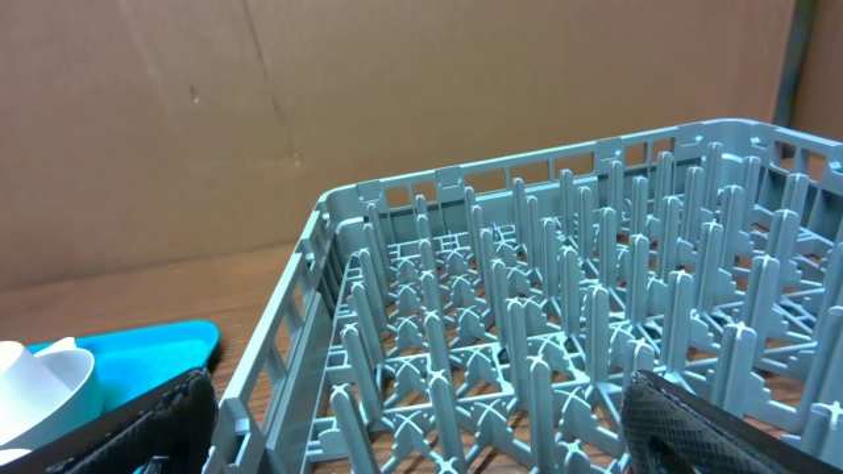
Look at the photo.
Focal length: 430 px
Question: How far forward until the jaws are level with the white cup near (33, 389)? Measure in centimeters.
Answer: 17.7 centimeters

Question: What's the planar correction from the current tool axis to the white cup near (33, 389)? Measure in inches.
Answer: Left by 11.9 inches, then down by 6.9 inches

